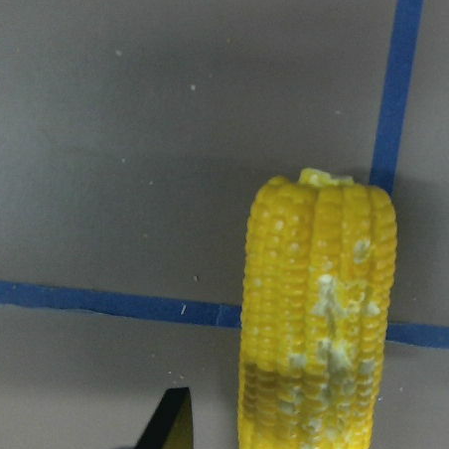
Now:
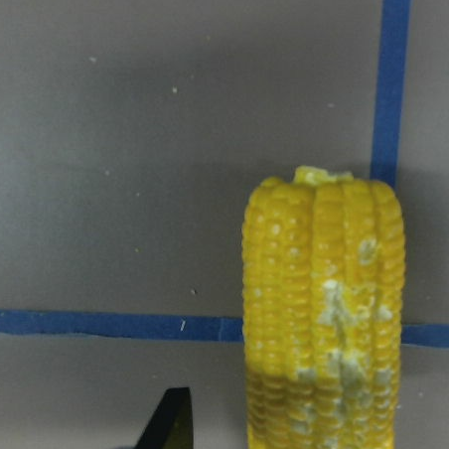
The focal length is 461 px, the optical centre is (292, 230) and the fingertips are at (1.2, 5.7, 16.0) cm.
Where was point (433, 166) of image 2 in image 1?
[429, 176]
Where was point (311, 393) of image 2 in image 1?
[300, 377]
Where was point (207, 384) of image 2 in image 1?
[202, 366]
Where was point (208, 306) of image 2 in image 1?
[208, 292]
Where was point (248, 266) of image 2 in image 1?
[251, 257]
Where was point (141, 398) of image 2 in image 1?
[139, 374]
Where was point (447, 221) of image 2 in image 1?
[437, 228]
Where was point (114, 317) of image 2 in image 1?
[119, 297]
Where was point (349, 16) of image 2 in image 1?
[361, 29]
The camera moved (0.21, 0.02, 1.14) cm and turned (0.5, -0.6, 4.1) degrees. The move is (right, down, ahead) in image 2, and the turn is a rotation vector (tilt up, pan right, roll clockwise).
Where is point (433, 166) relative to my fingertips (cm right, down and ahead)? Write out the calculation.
Match in image 1: (429, 176)
Lens distortion: small
Without the rotation = (429, 176) rotated by (-0.5, 0.6, -4.1) degrees = (430, 170)
Parallax in y = 170 - 166 = 4 px, too small to triangulate
Depth by eye: about 17.2 cm
Right of the camera = (x - centre x) * depth / focal length = (433 - 292) * 17.2 / 461 = 5.3 cm
Down from the camera = (y - centre y) * depth / focal length = (166 - 230) * 17.2 / 461 = -2.4 cm
From the fingertips = (right, down, depth) - fingertips = (5.3, -2.4, 17.2) - (1.2, 5.7, 16.0) = (4.1, -8.1, 1.2) cm
Between the fingers? no
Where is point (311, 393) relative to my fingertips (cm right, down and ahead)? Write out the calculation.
Match in image 1: (300, 377)
Lens distortion: small
Without the rotation = (300, 377) rotated by (-0.5, 0.6, -4.1) degrees = (316, 380)
Parallax in y = 380 - 393 = -13 px
Pixels from centre = 380 - 230 = 150 px
Depth = (focal length * move down - pixels from centre * move ahead) / parallax = (461 * 0.02 - 150 * 1.14) / (-13) = (9.22 - 171) / (-13) = -161.78 / (-13) = 12.4 cm
Right of the camera = (x - centre x) * depth / focal length = (311 - 292) * 12.4 / 461 = 0.5 cm
Down from the camera = (y - centre y) * depth / focal length = (393 - 230) * 12.4 / 461 = 4.4 cm
From the fingertips = (right, down, depth) - fingertips = (0.5, 4.4, 12.4) - (1.2, 5.7, 16.0) = (-0.7, -1.3, -3.6) cm
Between the fingers? maybe
